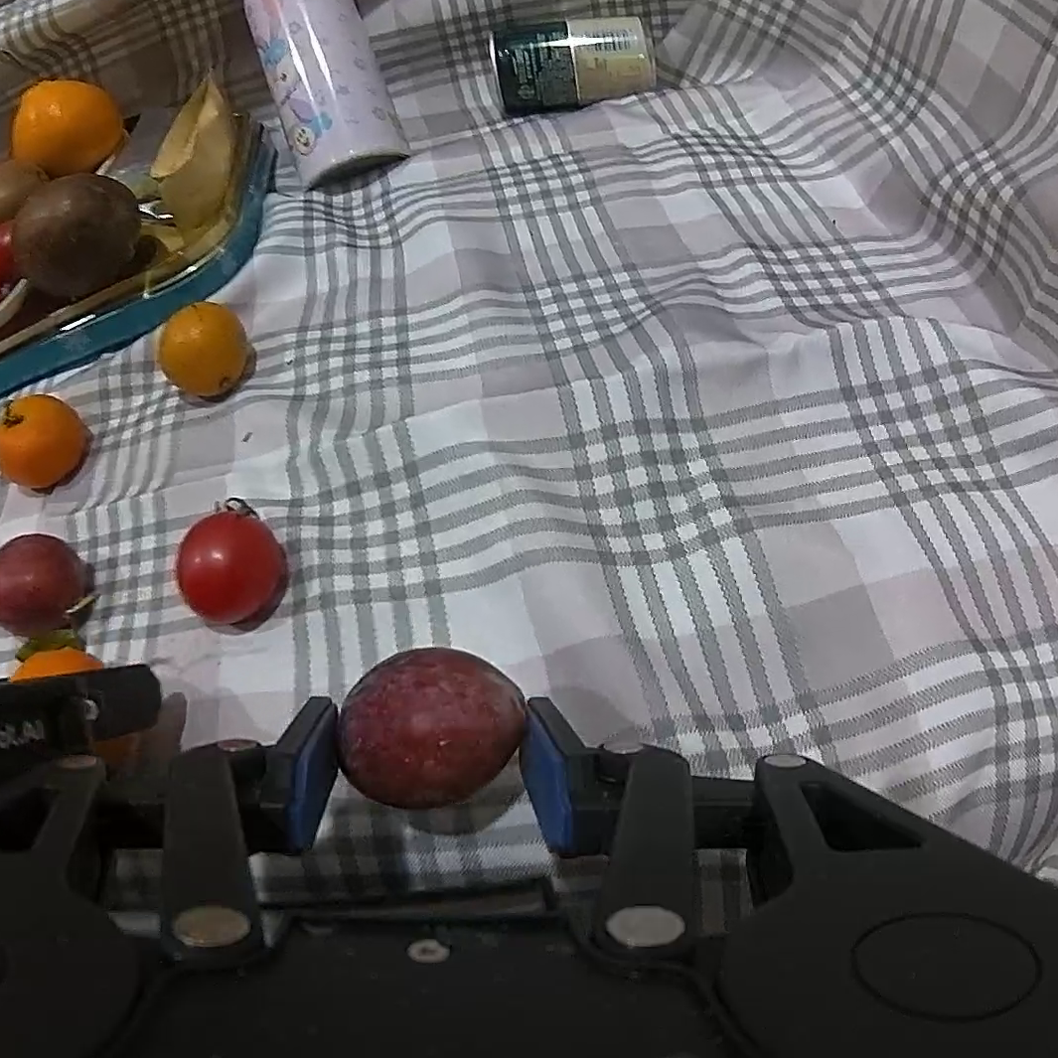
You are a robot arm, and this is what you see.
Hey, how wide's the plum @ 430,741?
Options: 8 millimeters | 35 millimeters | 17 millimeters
35 millimeters
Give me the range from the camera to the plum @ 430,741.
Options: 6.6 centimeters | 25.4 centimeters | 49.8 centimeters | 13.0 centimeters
13.0 centimeters
